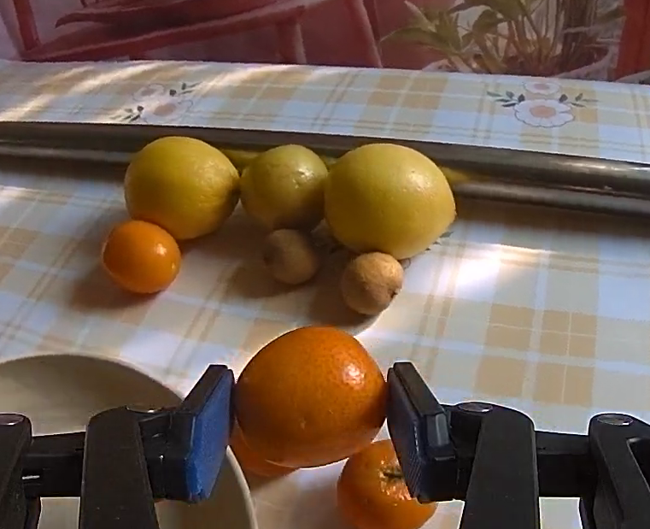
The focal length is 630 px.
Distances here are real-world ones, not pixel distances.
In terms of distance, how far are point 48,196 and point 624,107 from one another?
389mm

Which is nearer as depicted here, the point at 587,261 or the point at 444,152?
the point at 587,261

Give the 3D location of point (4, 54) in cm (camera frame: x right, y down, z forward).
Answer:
(-37.9, -24.5, 65.8)

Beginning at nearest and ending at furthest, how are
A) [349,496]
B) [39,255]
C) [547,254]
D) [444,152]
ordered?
[349,496] < [547,254] < [444,152] < [39,255]

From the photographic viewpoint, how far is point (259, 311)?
302 mm

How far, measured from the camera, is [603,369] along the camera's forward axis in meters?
0.249

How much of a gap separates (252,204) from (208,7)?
46.1cm

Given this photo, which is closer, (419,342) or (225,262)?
(419,342)

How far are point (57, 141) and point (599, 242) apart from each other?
1.130 feet

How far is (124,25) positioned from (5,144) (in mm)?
314

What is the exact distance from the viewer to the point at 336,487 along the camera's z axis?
0.214m

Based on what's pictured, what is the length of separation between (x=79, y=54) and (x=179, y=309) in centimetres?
51.0

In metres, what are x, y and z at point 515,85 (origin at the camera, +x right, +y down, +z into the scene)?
(0.134, -0.125, 0.423)

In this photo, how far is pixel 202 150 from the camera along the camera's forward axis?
32.2 centimetres

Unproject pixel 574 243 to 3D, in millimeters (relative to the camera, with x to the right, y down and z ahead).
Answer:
(124, -9, 302)

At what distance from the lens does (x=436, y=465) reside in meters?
0.101

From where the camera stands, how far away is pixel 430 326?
0.281m

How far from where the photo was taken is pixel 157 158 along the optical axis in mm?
318

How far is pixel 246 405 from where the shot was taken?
0.133m

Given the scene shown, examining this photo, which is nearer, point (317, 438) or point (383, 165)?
point (317, 438)

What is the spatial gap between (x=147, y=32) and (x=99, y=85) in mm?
216

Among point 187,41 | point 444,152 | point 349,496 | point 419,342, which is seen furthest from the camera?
point 187,41

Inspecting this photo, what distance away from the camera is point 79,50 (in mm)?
682
